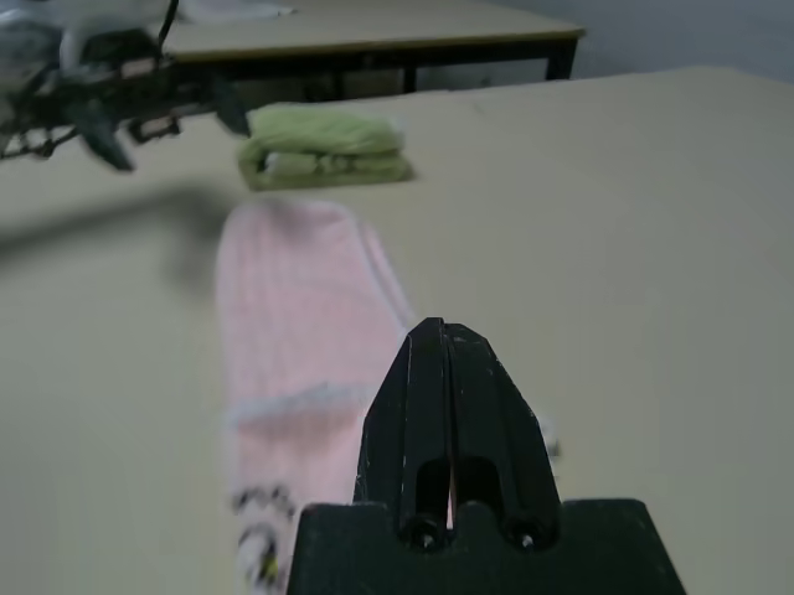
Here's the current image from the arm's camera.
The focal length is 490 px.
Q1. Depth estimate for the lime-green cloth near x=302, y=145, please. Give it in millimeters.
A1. 480 millimeters

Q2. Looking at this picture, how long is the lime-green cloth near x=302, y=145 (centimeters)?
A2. 16.0 centimeters

